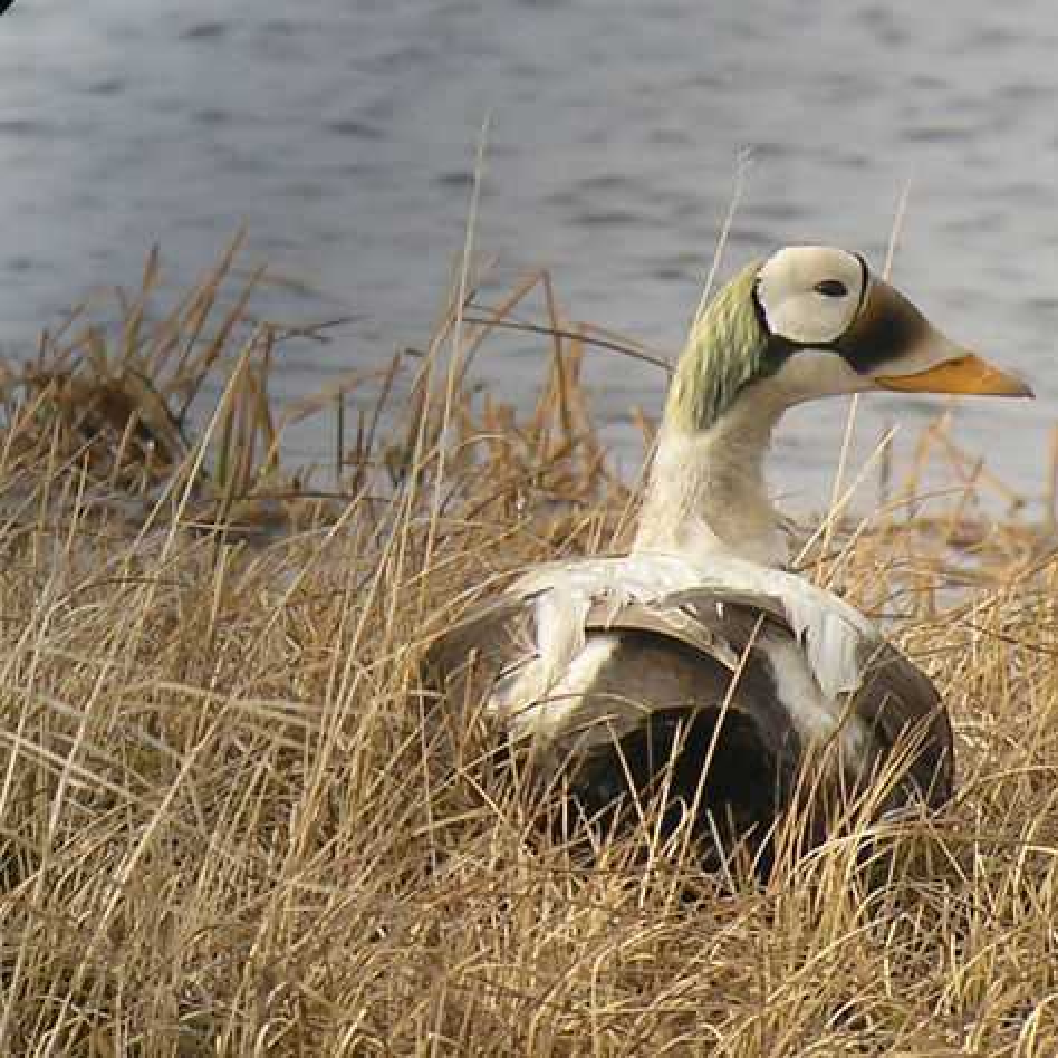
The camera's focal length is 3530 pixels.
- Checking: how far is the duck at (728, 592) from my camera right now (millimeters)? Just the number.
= 1305
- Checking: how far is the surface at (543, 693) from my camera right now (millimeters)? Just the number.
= 1290
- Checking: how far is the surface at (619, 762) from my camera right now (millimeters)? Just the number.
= 1291
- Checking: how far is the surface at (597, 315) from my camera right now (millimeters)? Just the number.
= 1807
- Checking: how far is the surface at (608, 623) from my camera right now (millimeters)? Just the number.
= 1280
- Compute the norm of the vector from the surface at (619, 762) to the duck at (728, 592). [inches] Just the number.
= 3.0
